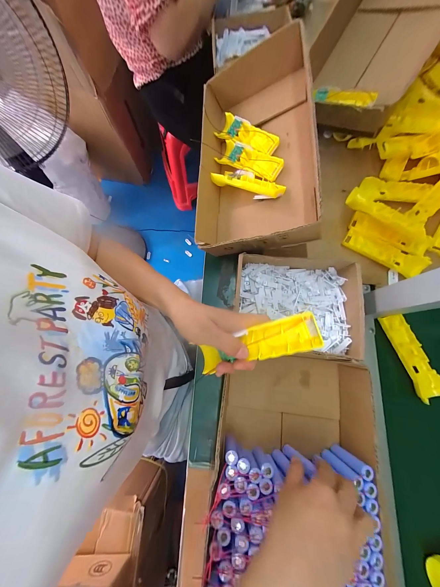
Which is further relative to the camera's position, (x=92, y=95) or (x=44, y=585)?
(x=92, y=95)

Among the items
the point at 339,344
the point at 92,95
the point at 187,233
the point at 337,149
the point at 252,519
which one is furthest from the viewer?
the point at 187,233

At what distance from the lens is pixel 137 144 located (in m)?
1.22

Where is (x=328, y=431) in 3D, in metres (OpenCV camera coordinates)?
(0.188, 0.238, 0.348)

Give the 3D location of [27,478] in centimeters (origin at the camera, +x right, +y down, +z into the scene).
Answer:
(-14.0, 13.5, 14.7)

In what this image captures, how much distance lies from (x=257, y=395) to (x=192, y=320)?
0.23m

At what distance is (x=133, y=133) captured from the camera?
1170 millimetres

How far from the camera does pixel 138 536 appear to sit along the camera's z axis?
490 millimetres

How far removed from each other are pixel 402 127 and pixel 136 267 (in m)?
0.64

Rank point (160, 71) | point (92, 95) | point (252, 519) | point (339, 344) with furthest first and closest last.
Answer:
point (92, 95) > point (160, 71) > point (339, 344) > point (252, 519)

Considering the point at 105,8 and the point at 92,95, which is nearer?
the point at 105,8

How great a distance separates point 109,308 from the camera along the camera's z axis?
232 mm

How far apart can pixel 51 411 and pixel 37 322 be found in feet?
0.25

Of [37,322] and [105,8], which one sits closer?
[37,322]

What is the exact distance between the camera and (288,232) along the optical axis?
311mm

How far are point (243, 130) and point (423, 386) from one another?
2.041ft

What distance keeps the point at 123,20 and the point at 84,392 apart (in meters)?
0.91

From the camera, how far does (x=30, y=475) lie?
149 millimetres

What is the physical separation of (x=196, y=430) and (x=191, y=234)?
1.08 meters

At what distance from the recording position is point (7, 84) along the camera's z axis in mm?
463

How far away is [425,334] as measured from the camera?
0.65 meters

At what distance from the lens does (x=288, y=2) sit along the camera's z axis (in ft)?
1.99

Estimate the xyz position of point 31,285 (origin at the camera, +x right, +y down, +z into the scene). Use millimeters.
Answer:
(-167, -7, 178)
